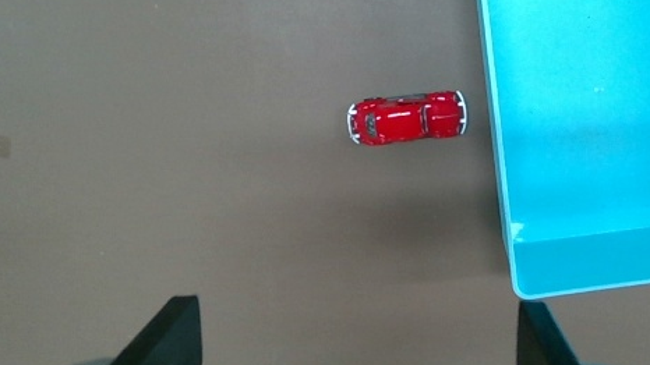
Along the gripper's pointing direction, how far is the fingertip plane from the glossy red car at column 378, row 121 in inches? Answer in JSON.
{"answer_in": 13.5}
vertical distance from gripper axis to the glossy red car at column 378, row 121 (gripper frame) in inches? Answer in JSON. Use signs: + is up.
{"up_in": 0.7}
